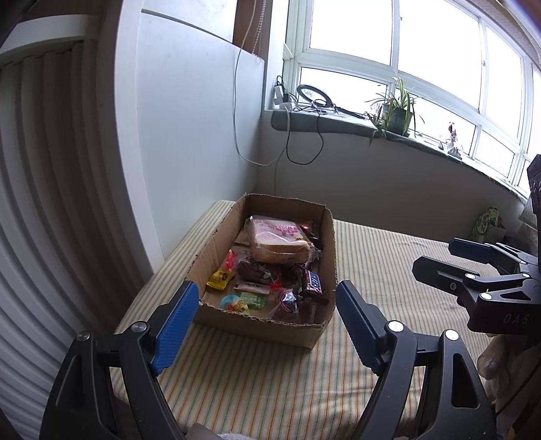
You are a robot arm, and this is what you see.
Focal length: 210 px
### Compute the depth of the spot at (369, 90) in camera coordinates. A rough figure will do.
119 cm.

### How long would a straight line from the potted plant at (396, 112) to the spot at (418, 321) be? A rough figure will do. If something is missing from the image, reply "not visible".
72 cm.

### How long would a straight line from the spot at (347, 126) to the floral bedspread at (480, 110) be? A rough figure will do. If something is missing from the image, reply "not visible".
not visible

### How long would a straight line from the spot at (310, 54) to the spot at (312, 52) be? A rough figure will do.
2 cm.

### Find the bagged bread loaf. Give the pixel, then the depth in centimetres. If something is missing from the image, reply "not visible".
(277, 238), 31 cm

